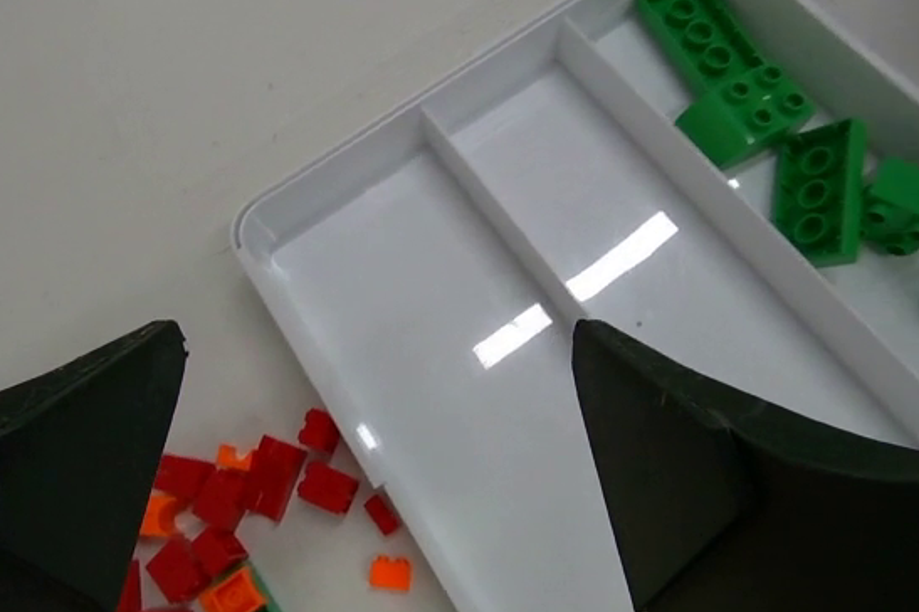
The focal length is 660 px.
- Which way, left or right, is the wrong direction to pan the camera to centre the small green brick at (750,111)?
- Left
- If someone said the camera shows the green lego at (820,162) on the gripper's right, would you agree or disagree?
- Agree
- If the robot visits the green lego at (820,162) first and then the dark red lego at (328,488), which way does it travel between them, right or left?
- Left
- If the photo were rotated 180 degrees, which side of the small green brick at (750,111) would the dark red lego at (328,488) be on, right or left?
- Right
